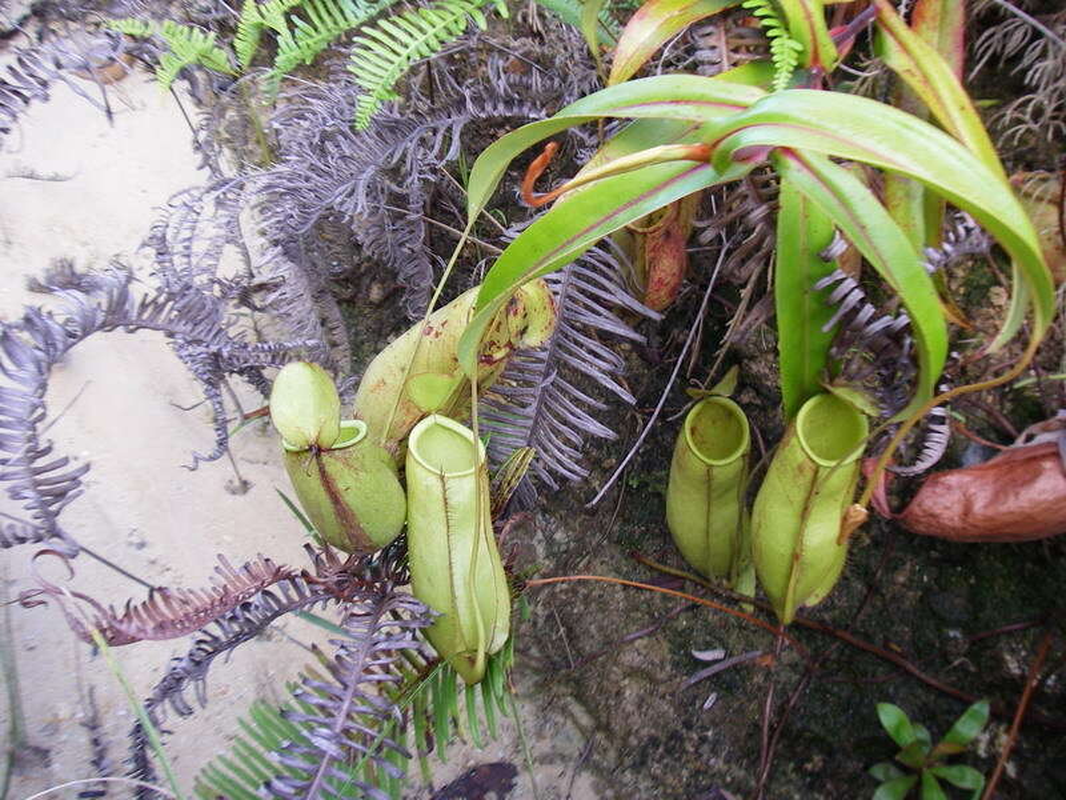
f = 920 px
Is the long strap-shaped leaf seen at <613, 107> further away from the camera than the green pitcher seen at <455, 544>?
nope
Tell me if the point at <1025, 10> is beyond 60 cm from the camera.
nope
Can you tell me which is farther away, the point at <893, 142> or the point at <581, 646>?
The more distant is the point at <581, 646>.
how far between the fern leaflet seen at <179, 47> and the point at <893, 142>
roughly 30.5 cm
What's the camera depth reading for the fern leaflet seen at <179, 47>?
I'd say 39.7 cm.
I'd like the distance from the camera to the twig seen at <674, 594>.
I'd estimate 43.1 cm.
